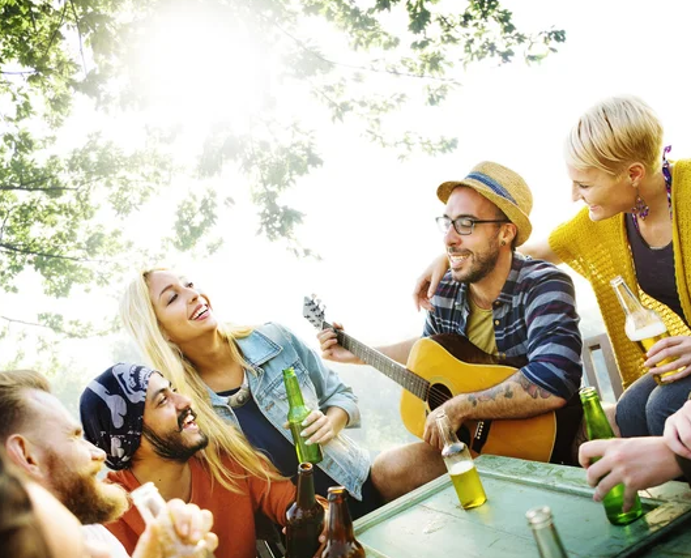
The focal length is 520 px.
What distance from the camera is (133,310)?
2857 millimetres

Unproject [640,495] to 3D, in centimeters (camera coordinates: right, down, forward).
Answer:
(89, 65, 157)

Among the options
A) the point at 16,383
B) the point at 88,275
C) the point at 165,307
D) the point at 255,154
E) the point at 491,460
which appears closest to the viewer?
the point at 16,383

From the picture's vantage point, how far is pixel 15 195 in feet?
22.4

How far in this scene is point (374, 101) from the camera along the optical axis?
6.75m

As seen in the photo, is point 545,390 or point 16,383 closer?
point 16,383

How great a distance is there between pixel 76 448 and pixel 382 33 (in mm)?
5744

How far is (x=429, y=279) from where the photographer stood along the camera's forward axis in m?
3.62

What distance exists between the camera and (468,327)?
3.42 m

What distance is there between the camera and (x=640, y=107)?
2592 mm

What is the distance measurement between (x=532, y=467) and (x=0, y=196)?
717cm

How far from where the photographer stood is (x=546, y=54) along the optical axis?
4.80 meters

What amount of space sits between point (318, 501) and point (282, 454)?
3.24 feet

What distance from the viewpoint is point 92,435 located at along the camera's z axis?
2394 millimetres

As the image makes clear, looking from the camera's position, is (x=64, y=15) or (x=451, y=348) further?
(x=64, y=15)

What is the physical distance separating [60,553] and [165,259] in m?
7.59

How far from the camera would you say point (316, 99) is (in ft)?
21.6

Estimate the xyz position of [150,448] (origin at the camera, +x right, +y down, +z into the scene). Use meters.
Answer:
(-0.94, 0.82, 2.46)

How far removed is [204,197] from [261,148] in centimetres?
178

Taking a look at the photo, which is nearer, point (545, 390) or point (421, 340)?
point (545, 390)

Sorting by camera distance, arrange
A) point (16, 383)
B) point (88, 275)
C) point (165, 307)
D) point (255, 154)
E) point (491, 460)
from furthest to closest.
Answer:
point (88, 275) > point (255, 154) > point (165, 307) > point (491, 460) > point (16, 383)

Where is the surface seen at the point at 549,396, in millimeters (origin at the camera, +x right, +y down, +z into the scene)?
(1044, 604, 2673)

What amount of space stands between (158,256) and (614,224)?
263 inches
